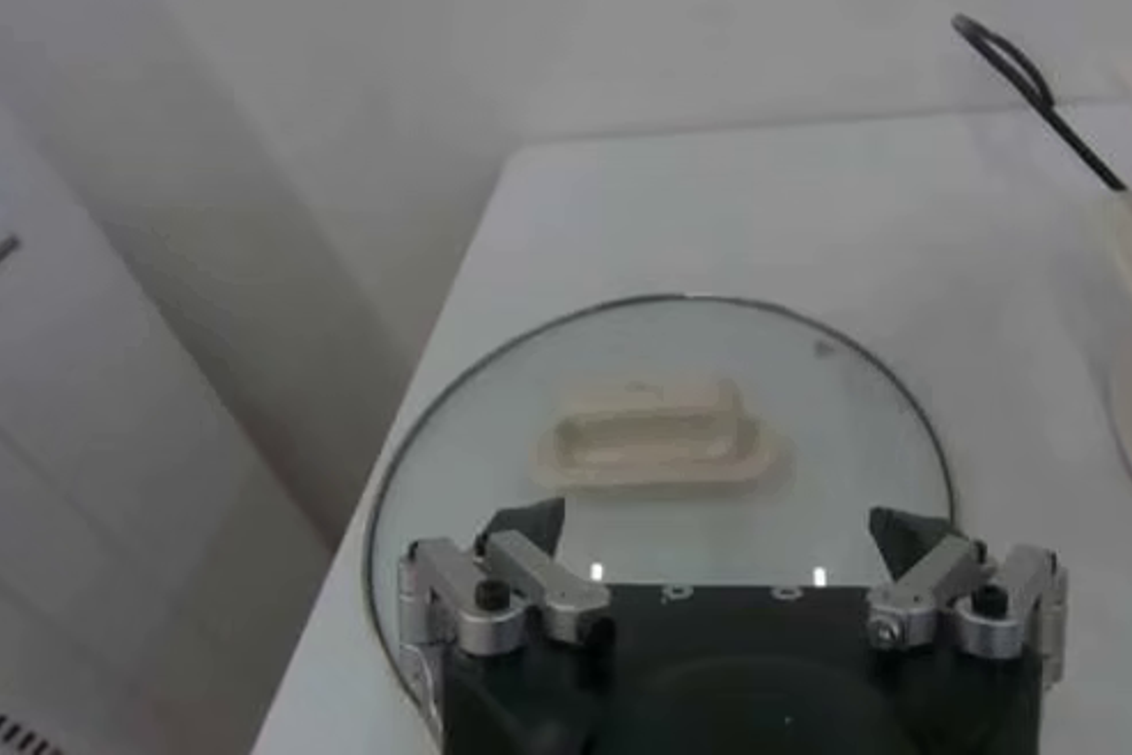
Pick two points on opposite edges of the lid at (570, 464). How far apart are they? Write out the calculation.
True size ~ 27.2 cm
Edge pixels: (381, 489), (923, 419)
Size in pixels = sqrt((923 - 381)**2 + (489 - 419)**2) = 547 px
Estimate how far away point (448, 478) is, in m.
0.376
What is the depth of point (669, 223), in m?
0.525
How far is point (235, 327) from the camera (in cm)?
76.4
